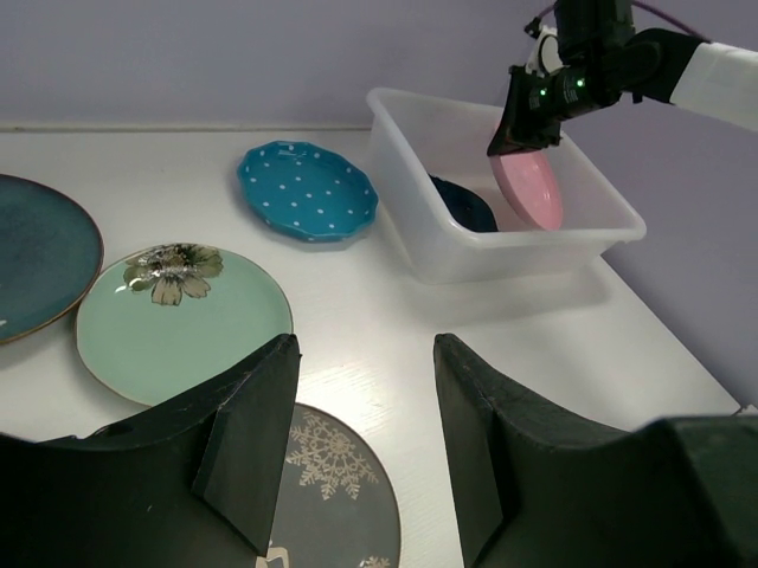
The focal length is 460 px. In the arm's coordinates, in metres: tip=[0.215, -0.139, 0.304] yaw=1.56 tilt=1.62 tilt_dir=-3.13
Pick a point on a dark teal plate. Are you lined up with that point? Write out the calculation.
Dark teal plate: pixel (51, 251)
Spot straight below the gripper: (243, 552)
Error right in the image: about -0.235 m
Error up in the image: about 0.240 m
Image right, in the arm's axes = (cos(yaw), sin(yaw)) = (cos(1.56), sin(1.56)) = (0.011, 1.000)
Image up, in the arm's axes = (-sin(yaw), cos(yaw)) = (-1.000, 0.011)
Move = error right * image right + error up * image up = -0.235 * (0.011, 1.000) + 0.240 * (-1.000, 0.011) = (-0.243, -0.232) m
New position = tip + move = (0.215, -0.139) + (-0.243, -0.232) = (-0.028, -0.371) m
Length of the move = sqrt((-0.243)^2 + (-0.232)^2) = 0.336 m
Lined up (within 0.02 m)? 0.336 >= 0.02, so no
